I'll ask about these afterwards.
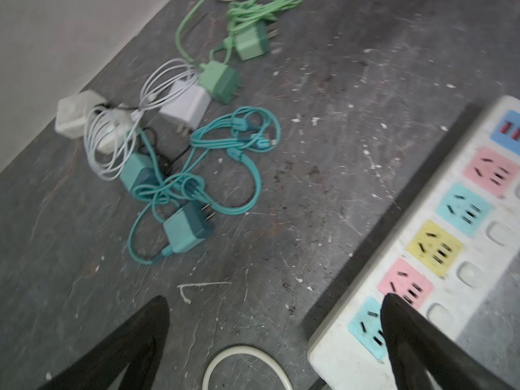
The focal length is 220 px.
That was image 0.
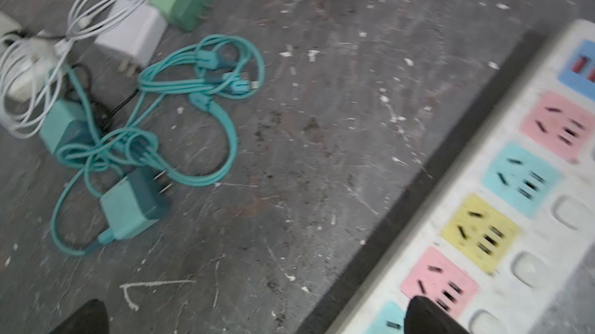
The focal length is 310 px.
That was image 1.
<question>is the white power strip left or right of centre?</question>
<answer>Right.</answer>
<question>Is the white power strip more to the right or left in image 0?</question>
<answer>Right.</answer>
